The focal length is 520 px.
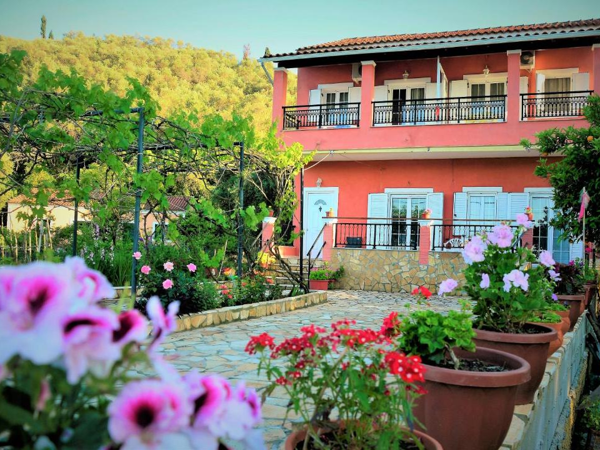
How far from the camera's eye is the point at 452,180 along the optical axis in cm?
1520

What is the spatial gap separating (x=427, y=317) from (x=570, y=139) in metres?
7.30

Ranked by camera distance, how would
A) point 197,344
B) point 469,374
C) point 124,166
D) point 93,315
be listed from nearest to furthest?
point 93,315 → point 469,374 → point 197,344 → point 124,166

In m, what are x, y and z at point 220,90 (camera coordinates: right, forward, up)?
(-5.43, 35.69, 9.20)

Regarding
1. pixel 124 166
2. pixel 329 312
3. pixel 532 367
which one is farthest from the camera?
pixel 329 312

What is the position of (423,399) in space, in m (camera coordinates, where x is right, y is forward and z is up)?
(0.63, 2.65, -0.89)

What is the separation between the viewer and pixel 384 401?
1844 millimetres

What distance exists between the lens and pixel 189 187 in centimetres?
1061

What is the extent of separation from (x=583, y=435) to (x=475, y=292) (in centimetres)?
417

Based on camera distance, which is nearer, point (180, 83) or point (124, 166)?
point (124, 166)

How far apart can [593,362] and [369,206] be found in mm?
7775

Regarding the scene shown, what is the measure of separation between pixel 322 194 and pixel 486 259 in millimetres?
12569

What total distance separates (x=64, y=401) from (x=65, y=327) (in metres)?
0.22

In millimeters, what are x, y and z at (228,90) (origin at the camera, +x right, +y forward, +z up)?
(-4913, 35695, 9248)

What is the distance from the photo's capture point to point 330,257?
566 inches

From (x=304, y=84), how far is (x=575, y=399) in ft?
41.6

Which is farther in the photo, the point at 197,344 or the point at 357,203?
the point at 357,203

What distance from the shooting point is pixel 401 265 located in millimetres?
13622

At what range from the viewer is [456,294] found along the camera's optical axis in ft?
43.4

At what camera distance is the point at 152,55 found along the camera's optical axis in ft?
122

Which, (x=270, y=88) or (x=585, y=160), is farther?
(x=270, y=88)

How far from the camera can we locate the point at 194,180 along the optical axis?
17405mm

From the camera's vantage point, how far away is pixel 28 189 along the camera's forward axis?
6394mm
